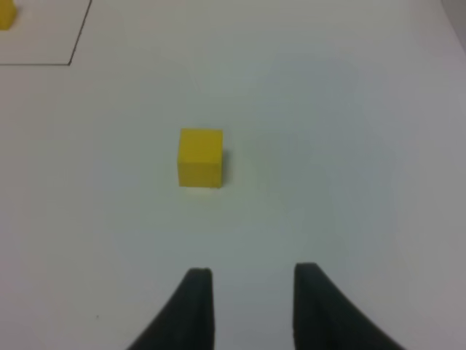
What's the grasp width for the yellow cube seen at (x=199, y=152)? A rough figure will do. Write numbers in words. -> Thirty-nine millimetres
